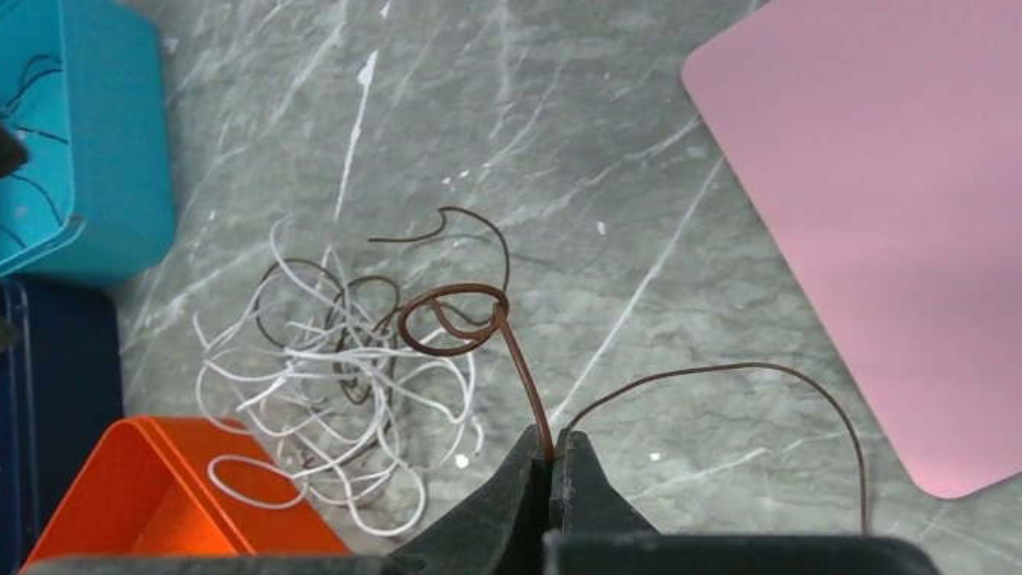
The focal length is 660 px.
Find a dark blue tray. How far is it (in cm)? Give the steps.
Location: (26, 410)
Endpoints: (26, 279), (26, 556)
Size in the image = 556 - 279 = 277 px
Physical size ≈ 16.1 cm
Depth = focal length · physical size / size in the image = 660 · 16.1 / 277 = 38.4 cm
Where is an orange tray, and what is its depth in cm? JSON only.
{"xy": [141, 507], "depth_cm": 38.3}
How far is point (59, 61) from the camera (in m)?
0.476
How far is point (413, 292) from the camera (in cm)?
34.5
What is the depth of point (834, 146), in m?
0.271
